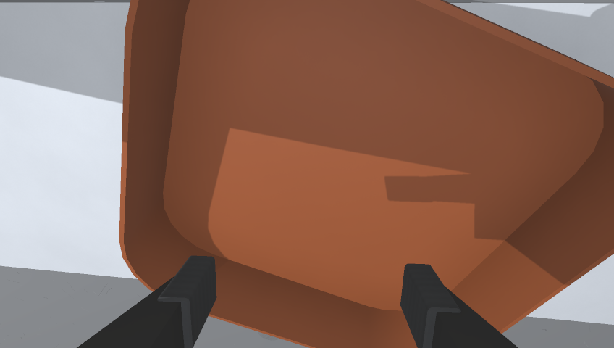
1. Relative to the TCP, is the tray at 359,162 off to the right?
yes
2. Sideways, where's point 396,92 compared to the fingertips? Write numbers in words.
right: four centimetres
3. how far away is the tray from the camera in this shot
Write numbers in words.
eighteen centimetres
4. Left or right: which way must the jaws travel to line up with point 507,170?
right
5. How much reach is still needed along the approach axis to get level with point 396,92? Write numbers in words.
seven centimetres
6. Point 306,207 within 20 centimetres of the fingers' ends?
yes
7. What is the forward (approach-axis) distance from the jaw tips to point 507,170? Write numbers in words.
eight centimetres
